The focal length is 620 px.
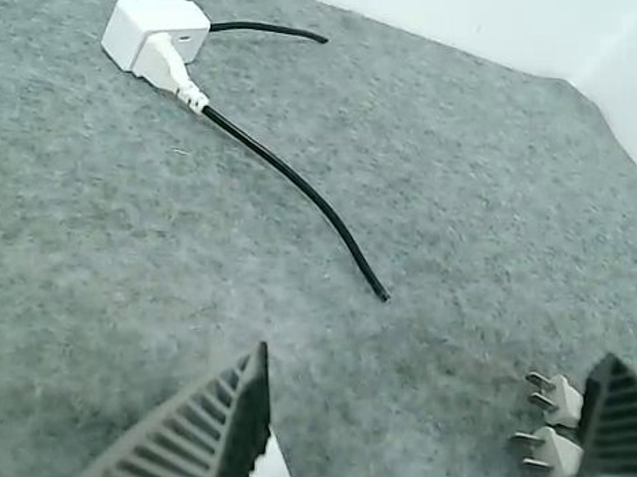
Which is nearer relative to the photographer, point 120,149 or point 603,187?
point 120,149

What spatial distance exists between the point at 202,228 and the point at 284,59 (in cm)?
18.2

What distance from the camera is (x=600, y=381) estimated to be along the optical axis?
109mm

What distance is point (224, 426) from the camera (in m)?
0.10

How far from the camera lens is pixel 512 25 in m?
0.62

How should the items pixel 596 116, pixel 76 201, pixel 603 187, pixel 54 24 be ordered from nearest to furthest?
pixel 76 201, pixel 54 24, pixel 603 187, pixel 596 116

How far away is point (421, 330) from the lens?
0.964 ft

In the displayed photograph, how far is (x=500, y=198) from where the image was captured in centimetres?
43.8

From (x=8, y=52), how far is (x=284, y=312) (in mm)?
166

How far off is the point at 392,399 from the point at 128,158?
0.15m

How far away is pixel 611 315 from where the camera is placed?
40.8 centimetres

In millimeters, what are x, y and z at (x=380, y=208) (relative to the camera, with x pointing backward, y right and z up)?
(-348, 35, 17)

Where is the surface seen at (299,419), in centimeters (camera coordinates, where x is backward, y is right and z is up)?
(-22.4, -0.7, -6.6)

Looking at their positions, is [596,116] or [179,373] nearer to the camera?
[179,373]

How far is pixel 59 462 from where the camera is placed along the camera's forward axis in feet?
0.57

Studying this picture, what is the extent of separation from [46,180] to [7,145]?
0.02 metres

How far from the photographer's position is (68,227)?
0.23 m

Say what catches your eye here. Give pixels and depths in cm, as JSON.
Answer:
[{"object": "loose plug", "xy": [559, 400], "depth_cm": 30.1}]
